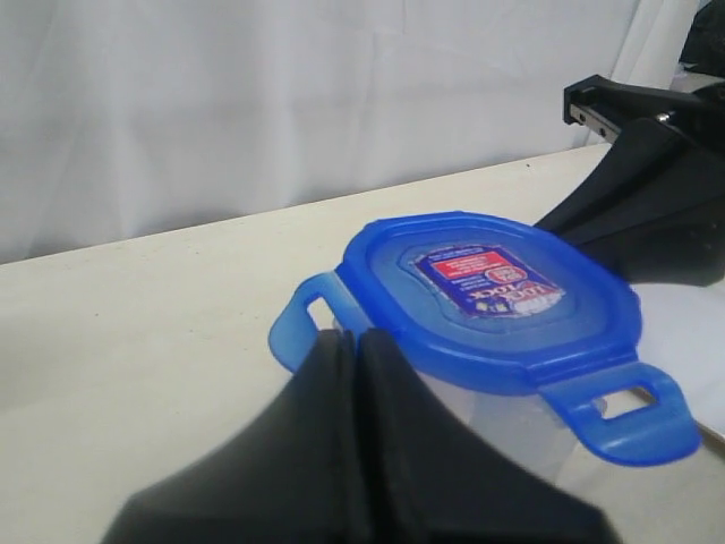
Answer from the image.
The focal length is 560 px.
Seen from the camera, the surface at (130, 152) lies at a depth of 48.9 cm.
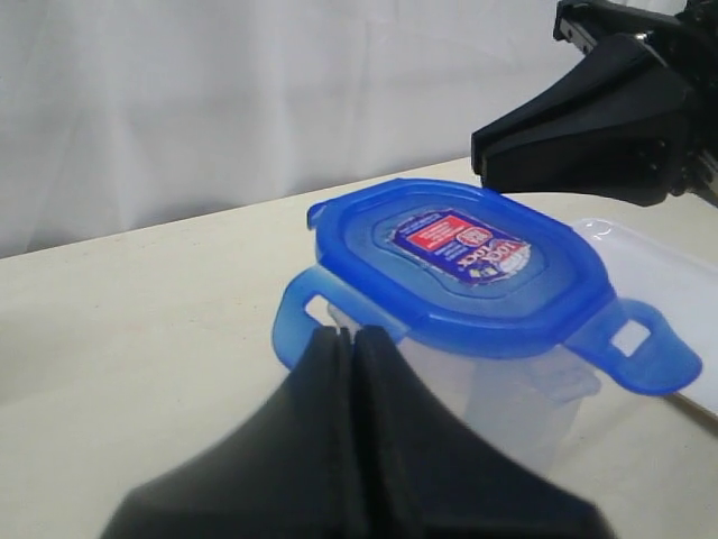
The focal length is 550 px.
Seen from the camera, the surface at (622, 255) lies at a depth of 53.8 cm.
